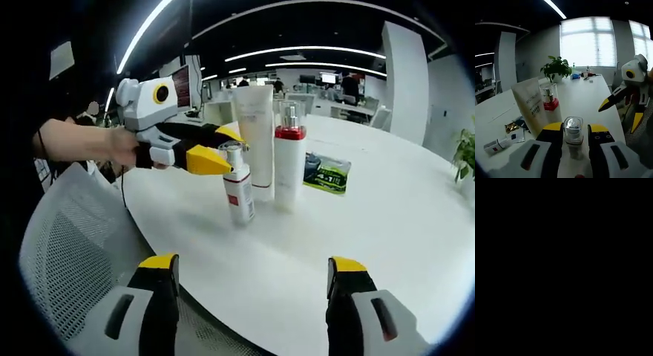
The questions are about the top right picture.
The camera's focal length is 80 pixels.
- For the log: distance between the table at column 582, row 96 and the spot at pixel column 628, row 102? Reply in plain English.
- 31.6 cm or so.
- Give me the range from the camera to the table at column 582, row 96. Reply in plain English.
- Around 50.0 cm.
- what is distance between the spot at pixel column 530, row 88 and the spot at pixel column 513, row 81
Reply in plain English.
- I get 308.3 cm.
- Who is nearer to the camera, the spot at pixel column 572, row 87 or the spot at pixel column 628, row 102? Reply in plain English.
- The spot at pixel column 628, row 102 is nearer.
